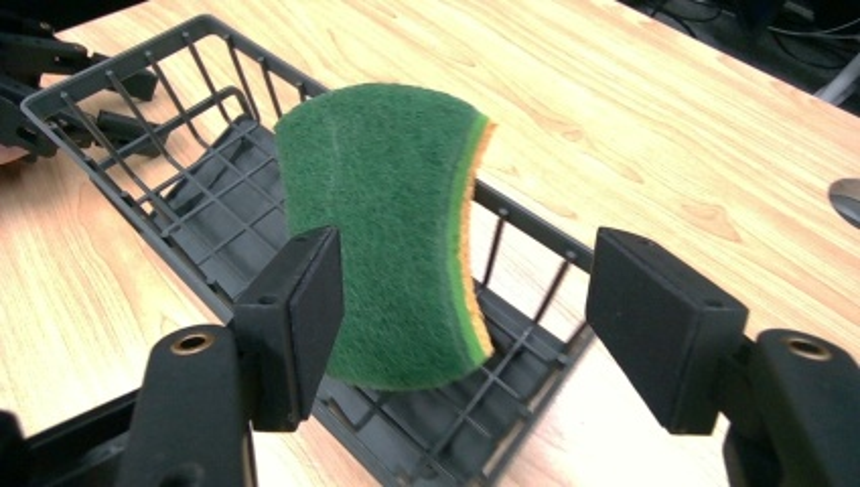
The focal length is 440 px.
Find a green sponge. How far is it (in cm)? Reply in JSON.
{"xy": [380, 244], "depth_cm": 14.1}
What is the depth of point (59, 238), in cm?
26.5
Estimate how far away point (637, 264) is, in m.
0.09
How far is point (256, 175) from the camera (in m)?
0.24
